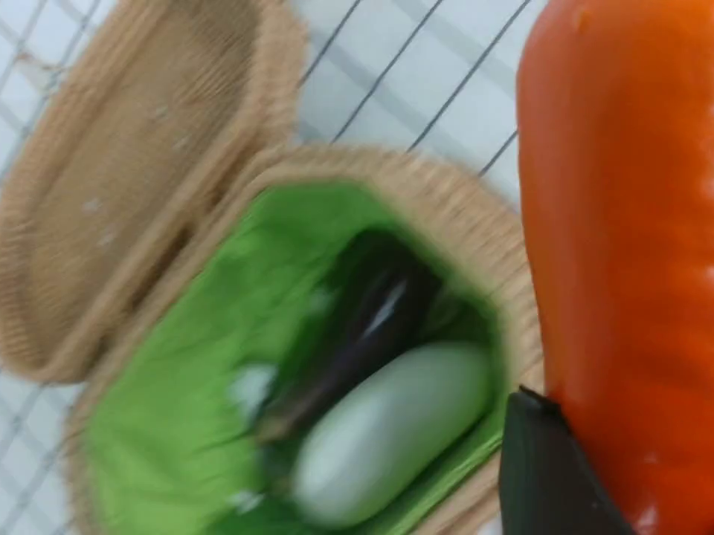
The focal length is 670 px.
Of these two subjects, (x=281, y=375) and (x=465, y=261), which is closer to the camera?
(x=465, y=261)

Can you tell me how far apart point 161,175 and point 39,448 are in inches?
10.00

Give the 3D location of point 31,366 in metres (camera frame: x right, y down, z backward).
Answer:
(-0.184, 0.056, -0.383)

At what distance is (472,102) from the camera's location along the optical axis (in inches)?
13.94

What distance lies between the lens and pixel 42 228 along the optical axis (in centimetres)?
43.8

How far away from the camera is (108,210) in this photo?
409 mm

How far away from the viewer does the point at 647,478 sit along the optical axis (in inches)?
3.59

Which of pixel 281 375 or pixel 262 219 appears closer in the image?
pixel 262 219

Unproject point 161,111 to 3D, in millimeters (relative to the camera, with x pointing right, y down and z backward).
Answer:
(-110, -88, -382)

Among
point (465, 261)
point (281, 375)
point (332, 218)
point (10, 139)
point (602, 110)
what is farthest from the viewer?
point (10, 139)

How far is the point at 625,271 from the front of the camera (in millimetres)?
84

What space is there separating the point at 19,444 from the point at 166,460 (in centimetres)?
22.3

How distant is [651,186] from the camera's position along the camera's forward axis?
7.9cm

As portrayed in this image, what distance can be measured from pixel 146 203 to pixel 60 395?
18.8cm

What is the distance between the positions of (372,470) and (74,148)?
0.859 feet

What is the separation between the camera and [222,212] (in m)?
0.277

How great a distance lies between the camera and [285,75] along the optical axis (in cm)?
33.0

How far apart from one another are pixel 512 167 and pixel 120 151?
225 mm

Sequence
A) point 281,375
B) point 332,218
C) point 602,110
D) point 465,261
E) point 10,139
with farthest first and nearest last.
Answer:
1. point 10,139
2. point 281,375
3. point 332,218
4. point 465,261
5. point 602,110

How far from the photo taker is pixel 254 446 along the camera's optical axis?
1.235 ft

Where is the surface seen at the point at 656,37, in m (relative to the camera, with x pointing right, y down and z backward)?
(0.033, -0.025, -0.073)

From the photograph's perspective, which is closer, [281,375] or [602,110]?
[602,110]
